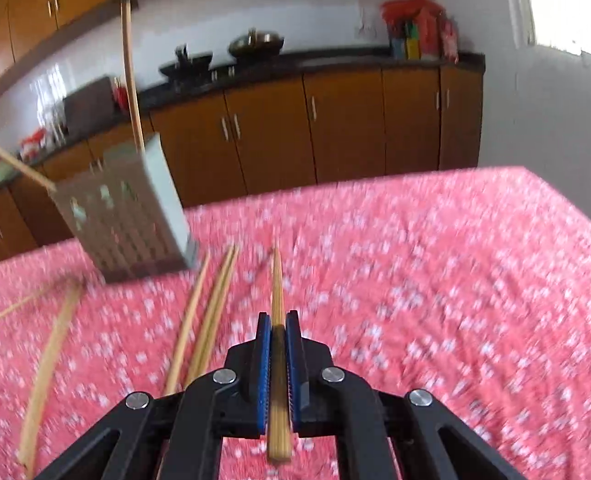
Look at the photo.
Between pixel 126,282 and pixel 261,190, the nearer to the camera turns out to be pixel 126,282.
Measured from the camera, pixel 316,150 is 1.427 m away.
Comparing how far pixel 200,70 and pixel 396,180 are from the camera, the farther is pixel 200,70.
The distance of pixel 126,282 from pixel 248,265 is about 0.158 m.
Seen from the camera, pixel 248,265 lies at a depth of 0.298 m.
